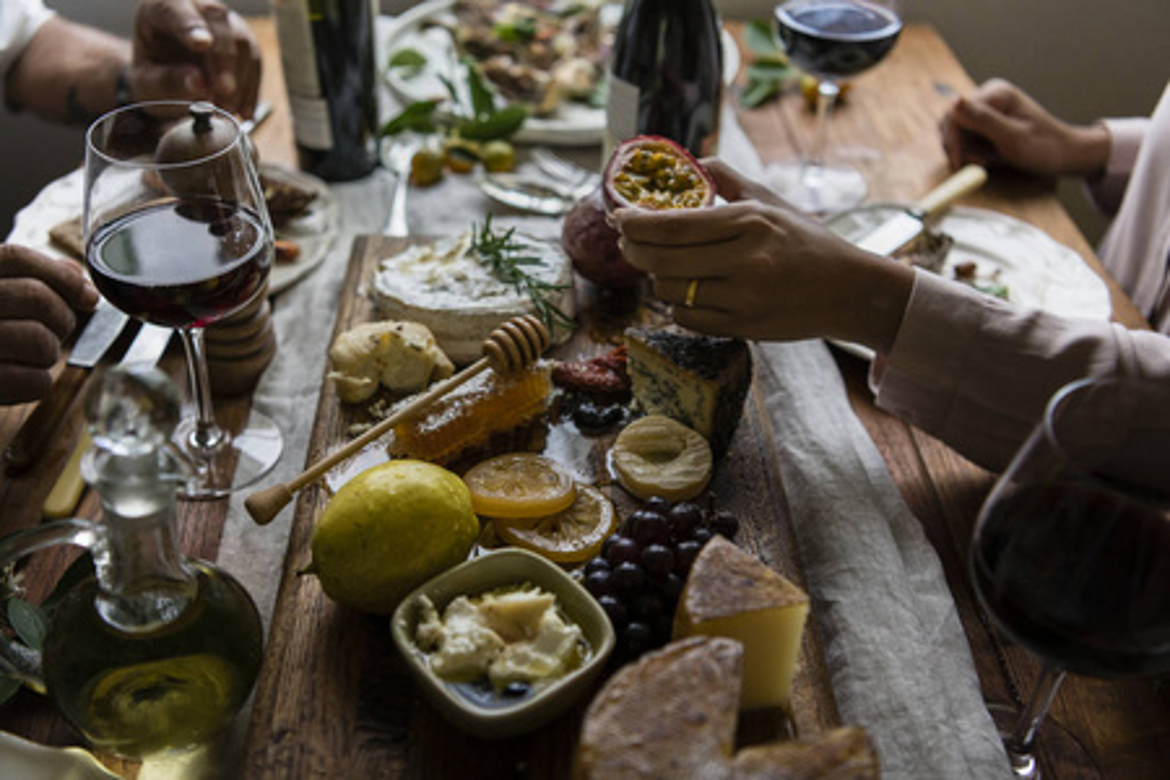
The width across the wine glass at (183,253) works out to 9.3 cm.
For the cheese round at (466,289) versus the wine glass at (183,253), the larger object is the wine glass.
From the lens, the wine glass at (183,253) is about 85.2 cm away.
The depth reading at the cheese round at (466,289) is 100.0 cm.
